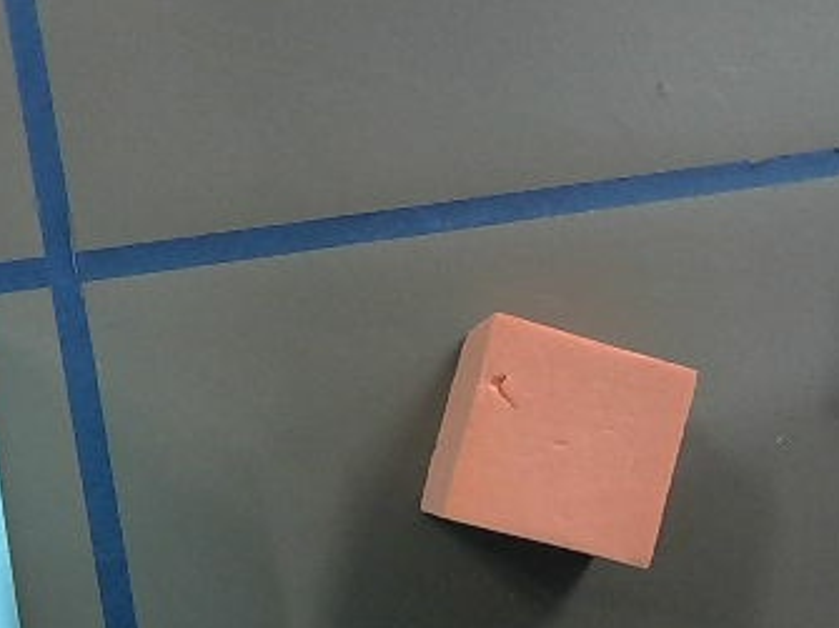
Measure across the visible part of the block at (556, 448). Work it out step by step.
True size: about 5.9 cm
Endpoints: (534, 538), (585, 339)
Size in the image = sqrt((585 - 534)^2 + (538 - 339)^2) = 205 px
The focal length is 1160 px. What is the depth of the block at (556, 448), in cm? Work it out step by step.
Depth = focal length * true size / size in the image = 1160 * 5.9 / 205 = 33.4 cm
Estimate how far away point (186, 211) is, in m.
0.379
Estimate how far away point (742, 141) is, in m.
0.403
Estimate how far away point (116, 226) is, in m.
0.376
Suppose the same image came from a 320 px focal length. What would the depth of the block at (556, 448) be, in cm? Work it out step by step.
Depth = focal length * true size / size in the image = 320 * 5.9 / 205 = 9.2 cm
